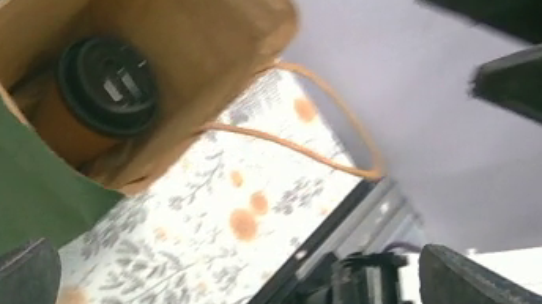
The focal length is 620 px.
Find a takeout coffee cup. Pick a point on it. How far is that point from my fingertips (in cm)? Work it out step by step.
Where the fingertips would meet: at (237, 257), depth ≈ 14.9 cm
Takeout coffee cup: at (100, 104), depth ≈ 46.2 cm
Forward = object depth − fingertip depth = 46.2 − 14.9 = 31.3 cm
Right of the fingertips ≈ -10.5 cm
Down from the fingertips ≈ -7.6 cm
Total distance = √(forward² + right² + down²) = √(31.3² + (-10.5)² + (-7.6)²) = 33.9 cm
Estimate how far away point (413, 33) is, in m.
0.769
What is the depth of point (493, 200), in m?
0.811
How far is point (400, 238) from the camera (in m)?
0.855
